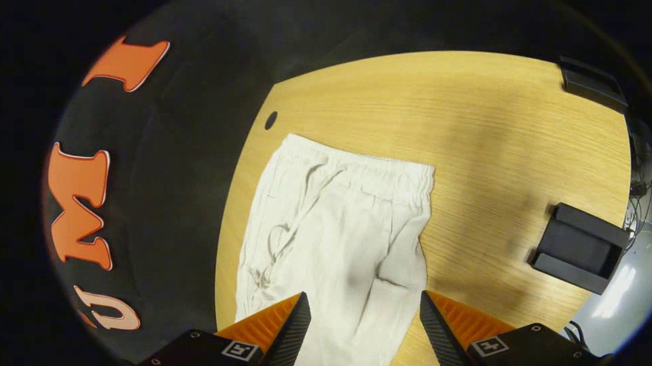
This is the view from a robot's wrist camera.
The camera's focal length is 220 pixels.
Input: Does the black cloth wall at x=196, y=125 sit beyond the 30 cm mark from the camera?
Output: yes
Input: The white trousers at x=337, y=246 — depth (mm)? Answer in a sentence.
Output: The white trousers at x=337, y=246 is at a depth of 226 mm.
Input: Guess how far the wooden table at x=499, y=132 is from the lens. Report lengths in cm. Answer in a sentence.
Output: The wooden table at x=499, y=132 lies at roughly 14.2 cm from the camera.
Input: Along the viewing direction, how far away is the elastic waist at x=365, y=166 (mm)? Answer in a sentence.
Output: The z-distance from the camera to the elastic waist at x=365, y=166 is 238 mm.
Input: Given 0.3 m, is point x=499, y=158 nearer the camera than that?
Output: yes
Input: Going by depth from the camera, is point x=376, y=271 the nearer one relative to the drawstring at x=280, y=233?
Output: yes
